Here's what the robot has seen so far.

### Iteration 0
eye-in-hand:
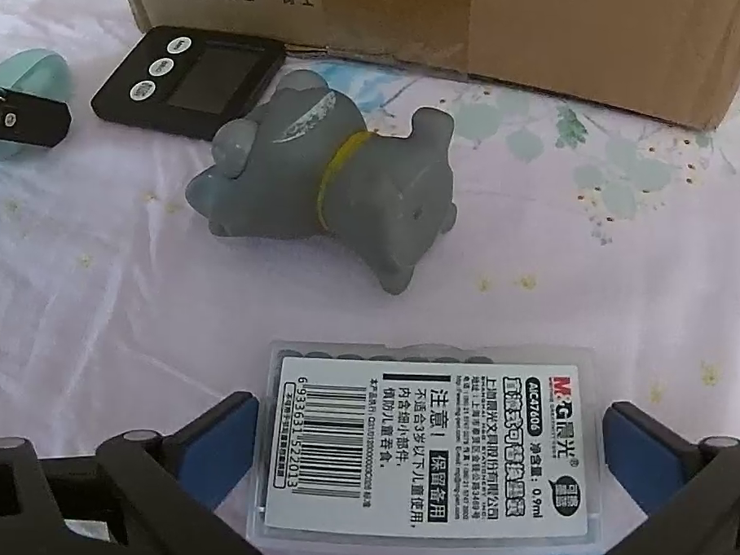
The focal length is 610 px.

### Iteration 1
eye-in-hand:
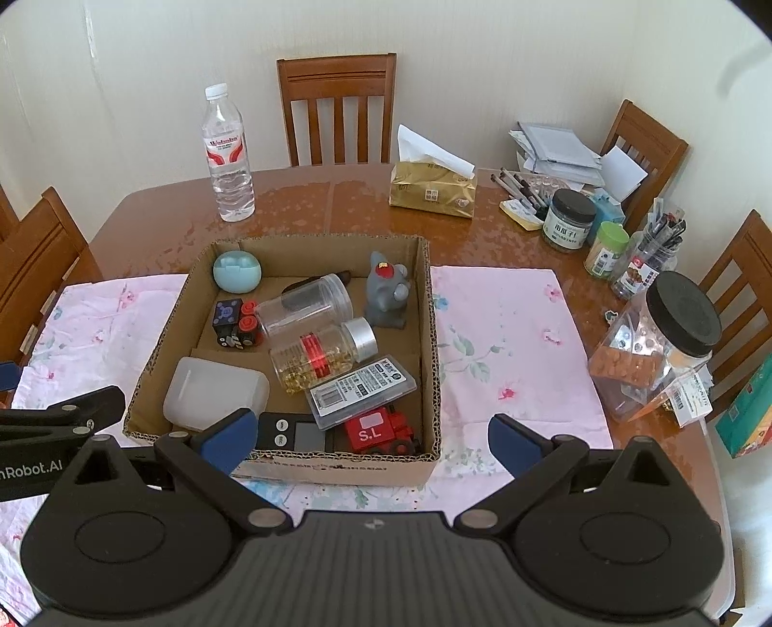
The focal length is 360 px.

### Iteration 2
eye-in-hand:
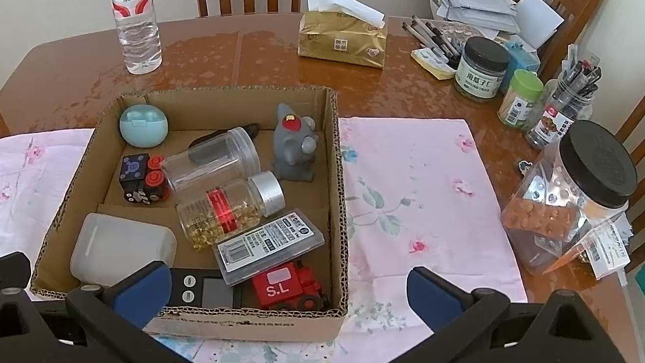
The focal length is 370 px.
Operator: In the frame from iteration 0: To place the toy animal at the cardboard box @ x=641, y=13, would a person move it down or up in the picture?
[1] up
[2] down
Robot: 1
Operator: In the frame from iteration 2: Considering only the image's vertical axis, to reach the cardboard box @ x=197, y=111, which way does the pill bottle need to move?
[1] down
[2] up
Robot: 2
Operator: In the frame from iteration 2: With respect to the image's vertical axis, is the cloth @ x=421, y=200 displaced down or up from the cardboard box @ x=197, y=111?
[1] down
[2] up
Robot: 1
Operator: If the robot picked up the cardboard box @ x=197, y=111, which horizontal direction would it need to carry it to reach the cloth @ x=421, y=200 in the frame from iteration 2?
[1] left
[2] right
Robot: 2
